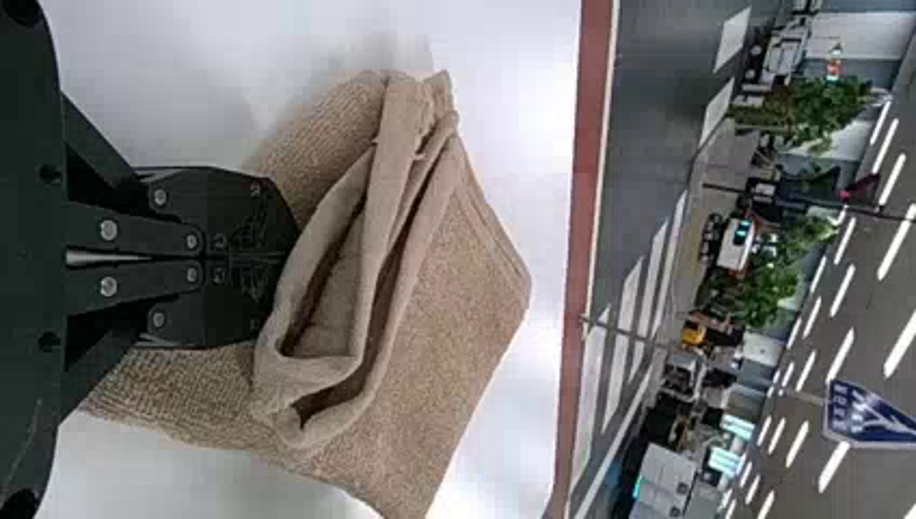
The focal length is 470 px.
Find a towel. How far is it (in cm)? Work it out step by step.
Pixel: (342, 396)
Edge pixels: (256, 454), (444, 74)
Apparent span = √((444 − 256)² + (454 − 74)²) = 424 px
Actual span ≈ 21.5 cm
Distance = focal length × actual span / apparent span = 470 × 21.5 / 424 = 23.8 cm
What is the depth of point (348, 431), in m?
0.261
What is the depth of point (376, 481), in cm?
28.3
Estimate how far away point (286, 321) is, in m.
0.192
